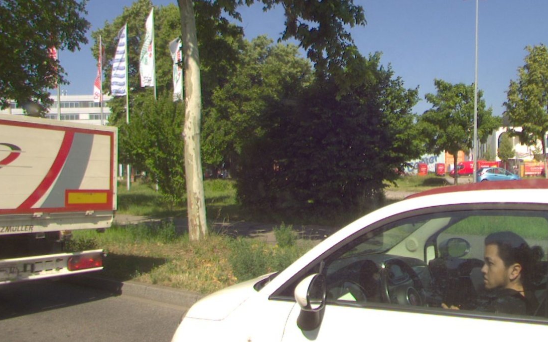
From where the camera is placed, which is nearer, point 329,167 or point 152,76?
point 329,167

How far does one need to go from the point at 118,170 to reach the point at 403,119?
11642mm

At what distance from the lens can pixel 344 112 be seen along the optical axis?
14423 mm

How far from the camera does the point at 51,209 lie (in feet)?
19.5

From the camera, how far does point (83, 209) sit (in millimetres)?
6214

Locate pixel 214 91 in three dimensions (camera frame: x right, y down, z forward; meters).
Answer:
(-1.54, -2.05, 13.51)

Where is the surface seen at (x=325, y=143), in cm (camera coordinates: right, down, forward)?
(157, -78, 1453)

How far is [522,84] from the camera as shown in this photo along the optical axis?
19.3 metres

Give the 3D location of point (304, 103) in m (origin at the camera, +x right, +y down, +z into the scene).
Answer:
(0.96, -1.96, 14.80)

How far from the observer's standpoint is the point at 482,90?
3461 centimetres

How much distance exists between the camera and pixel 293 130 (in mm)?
16438

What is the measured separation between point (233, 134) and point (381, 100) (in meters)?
13.1

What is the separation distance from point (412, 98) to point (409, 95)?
154 mm

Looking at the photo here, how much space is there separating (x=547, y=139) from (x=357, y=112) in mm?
8740

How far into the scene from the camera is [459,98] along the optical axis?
3477 cm

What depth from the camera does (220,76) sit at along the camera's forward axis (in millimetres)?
13420

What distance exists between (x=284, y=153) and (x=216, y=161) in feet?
22.3

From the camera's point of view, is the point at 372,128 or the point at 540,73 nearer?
the point at 372,128

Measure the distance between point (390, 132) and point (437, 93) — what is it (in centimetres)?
2238

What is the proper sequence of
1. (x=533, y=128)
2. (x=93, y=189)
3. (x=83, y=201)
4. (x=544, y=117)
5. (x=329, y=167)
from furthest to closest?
1. (x=544, y=117)
2. (x=533, y=128)
3. (x=329, y=167)
4. (x=93, y=189)
5. (x=83, y=201)

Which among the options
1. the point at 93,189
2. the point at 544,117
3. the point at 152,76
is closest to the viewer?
the point at 93,189

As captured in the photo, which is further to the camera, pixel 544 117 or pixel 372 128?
pixel 544 117

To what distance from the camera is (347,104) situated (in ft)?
47.0
